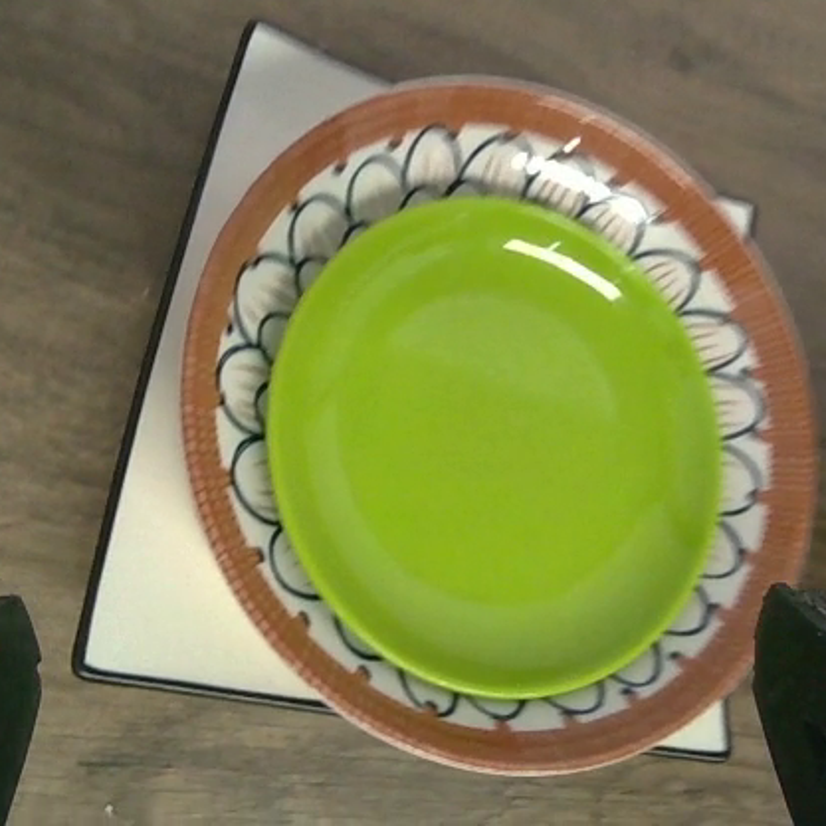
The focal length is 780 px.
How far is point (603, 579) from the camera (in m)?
0.24
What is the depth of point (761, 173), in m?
0.36
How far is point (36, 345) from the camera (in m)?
0.24
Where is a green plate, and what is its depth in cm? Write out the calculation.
Pixel: (494, 448)
Edges: (494, 199), (494, 696)
Apparent size = 696 - 199 = 497 px
Actual size ≈ 14.9 cm
Distance = focal length · actual size / apparent size = 780 · 14.9 / 497 = 23.4 cm
